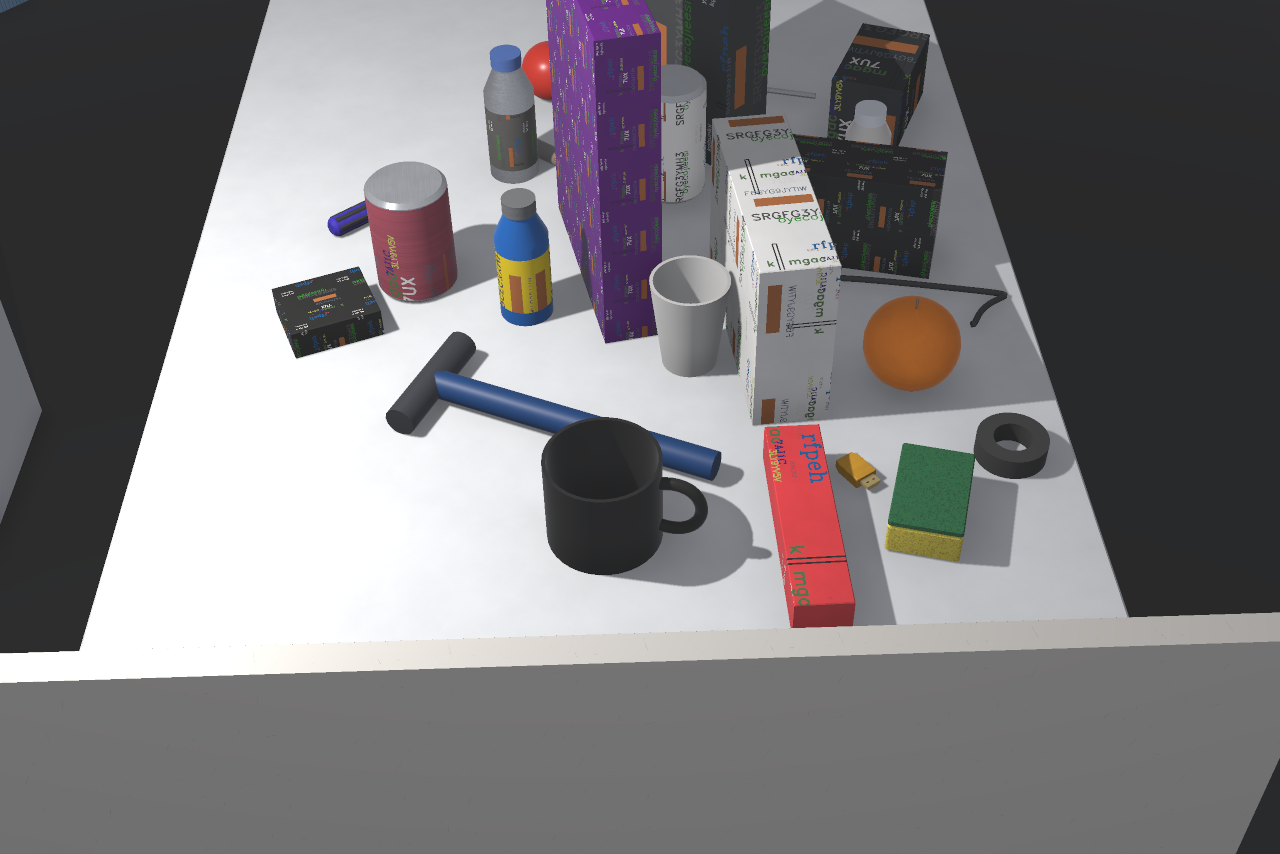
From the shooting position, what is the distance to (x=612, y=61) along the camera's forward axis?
3.941 ft

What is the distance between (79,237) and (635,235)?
2118 mm

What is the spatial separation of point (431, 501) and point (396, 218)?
0.27 m

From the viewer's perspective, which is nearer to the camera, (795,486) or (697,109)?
(795,486)

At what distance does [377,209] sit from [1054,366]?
1715 millimetres

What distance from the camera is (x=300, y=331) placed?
1.37 m

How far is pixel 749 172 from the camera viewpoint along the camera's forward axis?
4.265 feet

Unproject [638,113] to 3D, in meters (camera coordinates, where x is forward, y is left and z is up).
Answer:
(1.238, 0.001, 0.249)

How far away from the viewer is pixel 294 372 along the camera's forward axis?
137.1 centimetres

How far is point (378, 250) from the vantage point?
55.52 inches

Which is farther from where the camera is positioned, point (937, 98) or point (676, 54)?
point (937, 98)

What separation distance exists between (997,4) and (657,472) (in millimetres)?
2909

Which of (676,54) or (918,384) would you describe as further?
(676,54)

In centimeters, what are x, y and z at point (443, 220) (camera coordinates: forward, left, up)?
(139.7, 17.6, 18.5)

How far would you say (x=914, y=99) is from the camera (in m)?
1.64

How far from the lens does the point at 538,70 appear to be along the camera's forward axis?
1.65m

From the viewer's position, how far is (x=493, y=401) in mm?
1308
